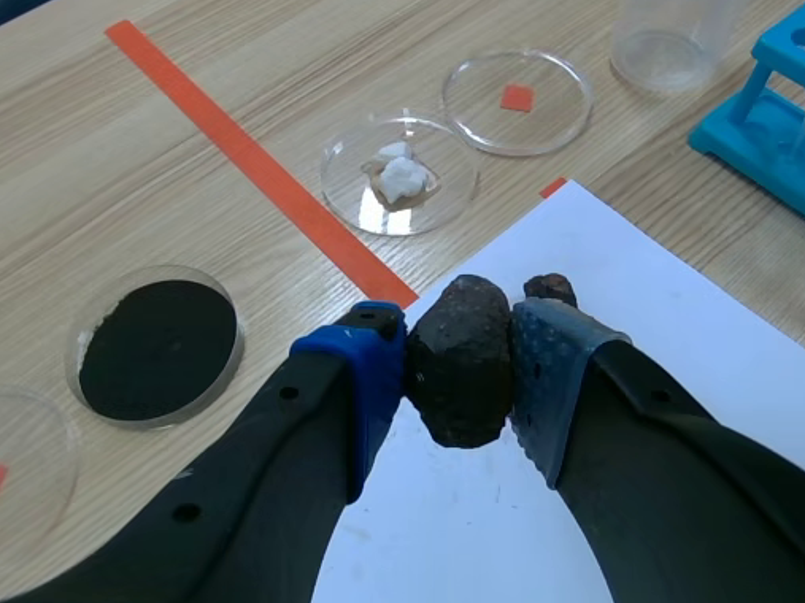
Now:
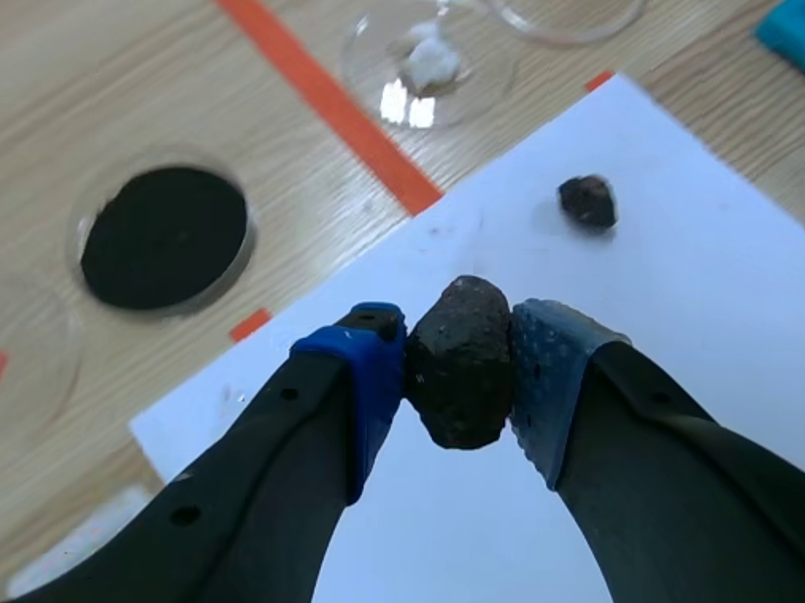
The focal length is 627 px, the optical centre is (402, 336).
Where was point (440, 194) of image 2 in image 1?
[416, 295]
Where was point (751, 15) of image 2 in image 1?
[683, 125]
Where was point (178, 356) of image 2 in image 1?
[172, 461]
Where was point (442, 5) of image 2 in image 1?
[408, 128]
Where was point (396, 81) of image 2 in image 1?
[370, 196]
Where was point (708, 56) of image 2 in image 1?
[650, 161]
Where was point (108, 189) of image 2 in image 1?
[106, 306]
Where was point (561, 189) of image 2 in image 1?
[526, 286]
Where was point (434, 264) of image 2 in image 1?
hidden
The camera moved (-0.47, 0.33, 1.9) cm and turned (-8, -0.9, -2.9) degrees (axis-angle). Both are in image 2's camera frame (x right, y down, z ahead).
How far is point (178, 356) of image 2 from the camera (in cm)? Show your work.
Same point in image 1: (172, 461)
Lens distortion: small
Without the rotation = (172, 461) rotated by (8, 0.9, 2.9) degrees = (183, 360)
Shift in x = 183 - 178 = 5 px, too small to triangulate
Estimated depth ≈ 28.1 cm
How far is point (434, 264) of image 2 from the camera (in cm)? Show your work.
Same point in image 1: hidden, so can't triangulate
Estimated depth ≈ 29.2 cm
